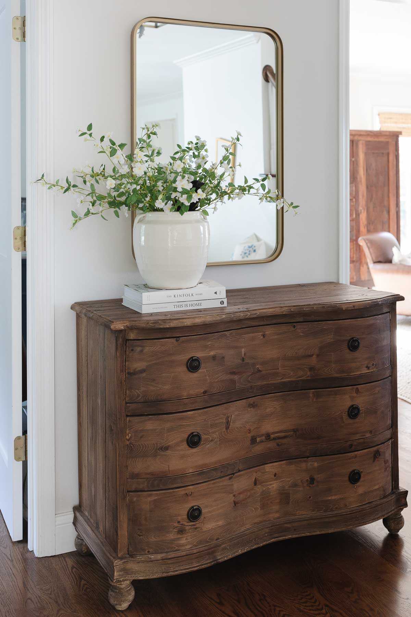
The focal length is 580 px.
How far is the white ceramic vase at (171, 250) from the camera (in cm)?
178.6
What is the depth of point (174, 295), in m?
1.77
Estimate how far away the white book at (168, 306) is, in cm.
175.9
